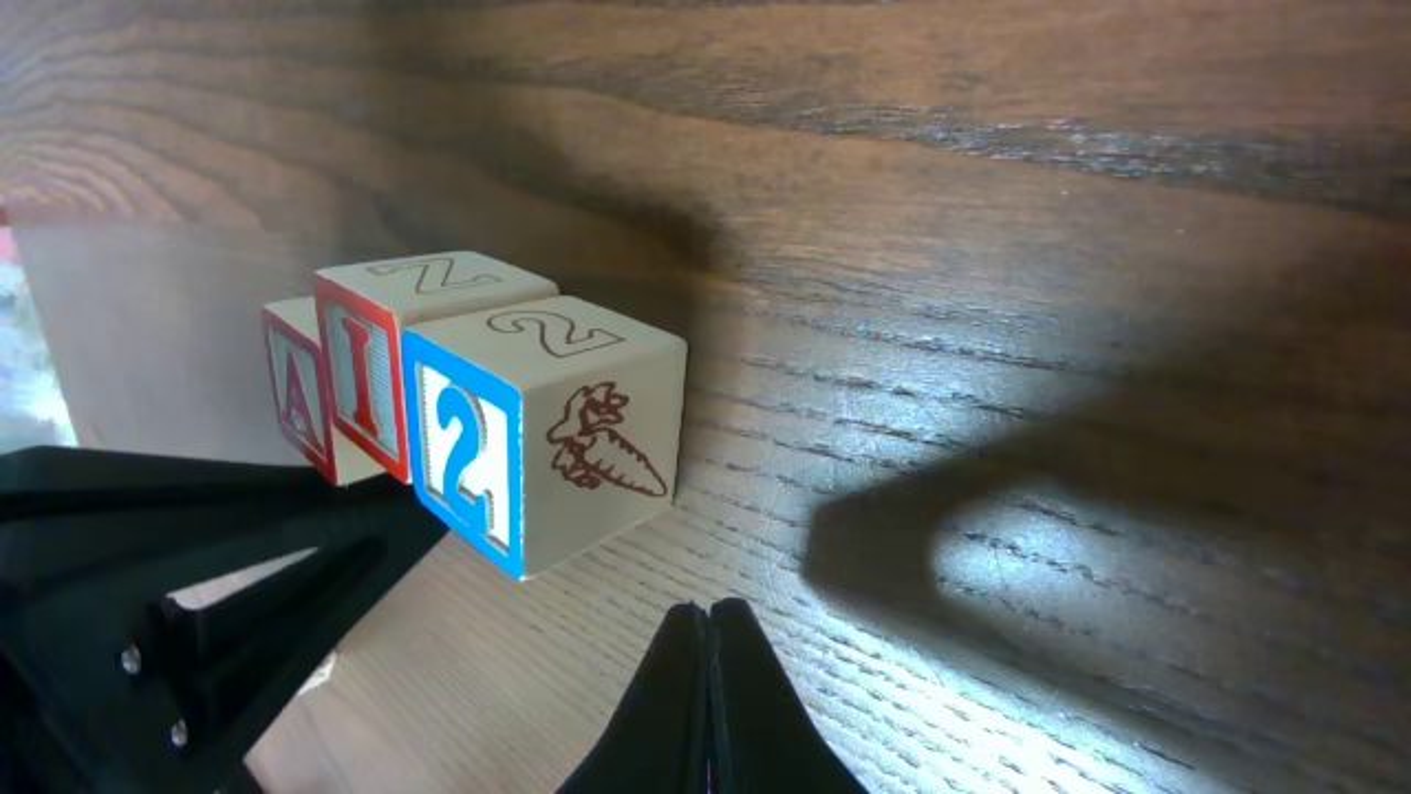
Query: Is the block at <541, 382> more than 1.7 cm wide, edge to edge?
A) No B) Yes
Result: B
